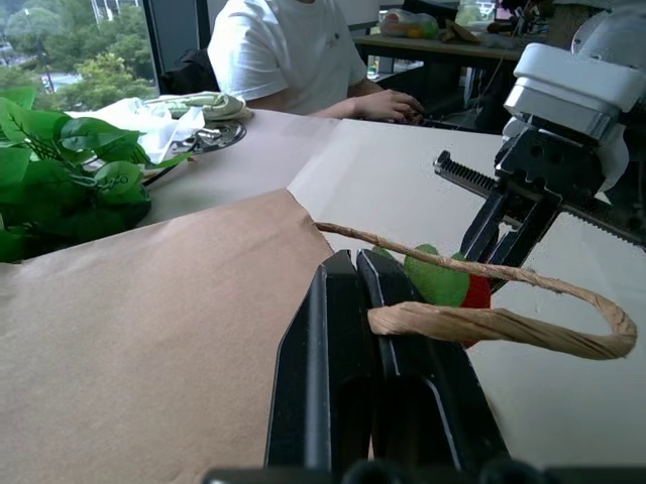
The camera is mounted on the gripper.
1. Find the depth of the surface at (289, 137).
62.0 cm.
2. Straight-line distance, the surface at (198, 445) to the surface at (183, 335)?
About 4.8 cm.
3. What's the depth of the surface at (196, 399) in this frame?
Its depth is about 14.5 cm.
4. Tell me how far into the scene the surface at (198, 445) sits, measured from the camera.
It's about 13.3 cm away.
